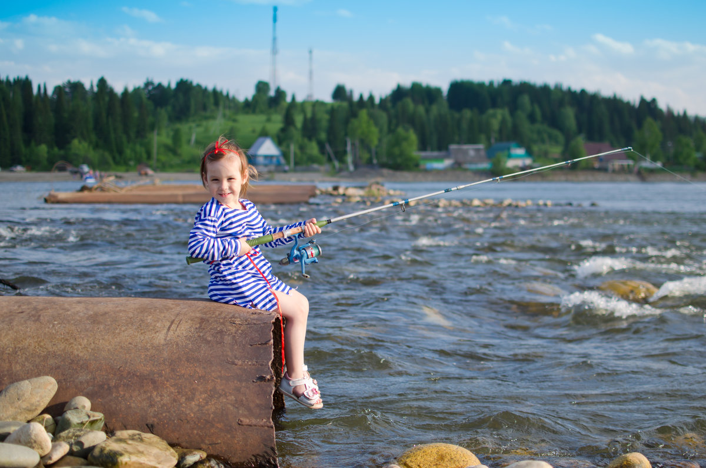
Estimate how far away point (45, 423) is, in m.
3.117
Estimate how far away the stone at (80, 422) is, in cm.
307.0
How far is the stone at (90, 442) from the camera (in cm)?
291.4
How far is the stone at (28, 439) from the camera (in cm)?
279.1
